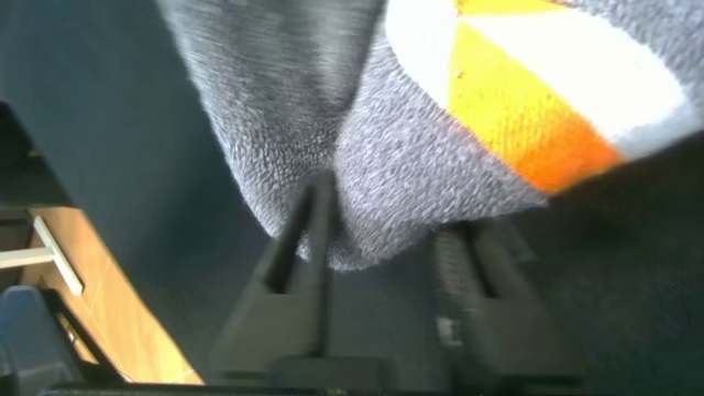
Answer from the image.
Q: Is the grey hem @ x=330, y=99 or is the spot at x=29, y=189 the farther one from the camera?
A: The spot at x=29, y=189
Q: nearer the camera? the spot at x=448, y=149 or the spot at x=21, y=334
A: The spot at x=448, y=149
Q: From this vantage point, how far off is the spot at x=33, y=299 in cm?
A: 33.0 centimeters
Q: Measure the straight-line distance from the spot at x=29, y=189 to the grey hem @ x=330, y=99. [cm]
A: 109.7 centimeters
Q: Give me the range from the camera to the spot at x=670, y=351. [cm]
A: 12.8 centimeters
